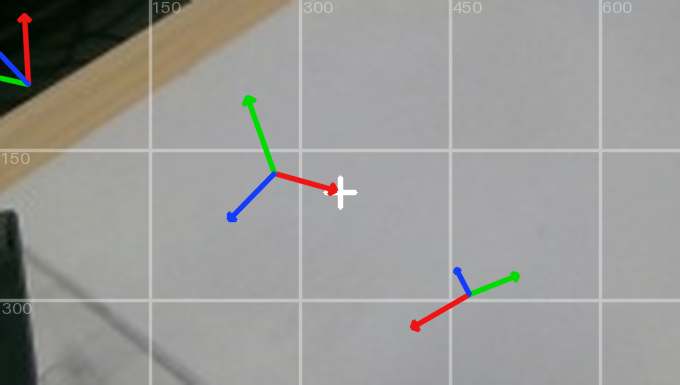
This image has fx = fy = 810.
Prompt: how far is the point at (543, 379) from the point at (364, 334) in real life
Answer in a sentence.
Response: The point at (364, 334) and the point at (543, 379) sit about 2.9 in from each other.

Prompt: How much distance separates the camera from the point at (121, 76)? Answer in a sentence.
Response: From the lens, the point at (121, 76) is about 21.4 in away.

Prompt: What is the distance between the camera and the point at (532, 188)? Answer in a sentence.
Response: The photo places the point at (532, 188) at a depth of 15.1 in.

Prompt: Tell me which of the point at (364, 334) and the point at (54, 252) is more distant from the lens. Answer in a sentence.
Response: Checking the point at (364, 334) against the point at (54, 252), the farther from the camera turns out to be the point at (54, 252).

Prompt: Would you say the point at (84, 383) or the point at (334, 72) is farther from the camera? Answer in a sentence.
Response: As for the point at (84, 383) and the point at (334, 72), the farther away is the point at (334, 72).

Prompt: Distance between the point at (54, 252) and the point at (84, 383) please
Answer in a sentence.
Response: The vector from the point at (54, 252) to the point at (84, 383) has a length of 3.4 in.

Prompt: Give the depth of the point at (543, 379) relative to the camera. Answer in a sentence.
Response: Seen from the camera, the point at (543, 379) lies at a depth of 12.1 in.

